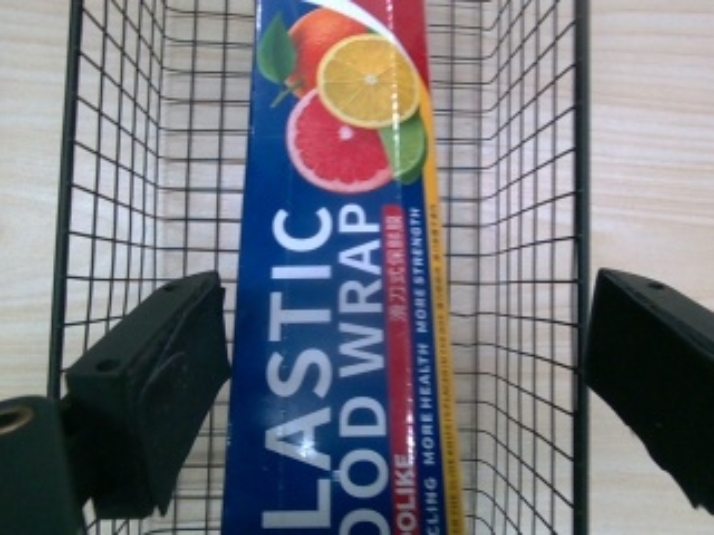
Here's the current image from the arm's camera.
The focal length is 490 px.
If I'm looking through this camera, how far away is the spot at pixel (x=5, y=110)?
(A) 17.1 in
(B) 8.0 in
(B) 8.0 in

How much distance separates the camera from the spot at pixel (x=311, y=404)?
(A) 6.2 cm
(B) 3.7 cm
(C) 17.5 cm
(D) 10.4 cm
(D) 10.4 cm

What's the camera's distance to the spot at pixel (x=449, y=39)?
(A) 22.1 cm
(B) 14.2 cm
(A) 22.1 cm

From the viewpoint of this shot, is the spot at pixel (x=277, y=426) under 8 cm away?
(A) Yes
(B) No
(B) No

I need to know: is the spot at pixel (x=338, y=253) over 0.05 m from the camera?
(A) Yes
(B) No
(A) Yes

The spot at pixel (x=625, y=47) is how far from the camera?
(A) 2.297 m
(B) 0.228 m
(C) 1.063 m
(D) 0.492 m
(B) 0.228 m

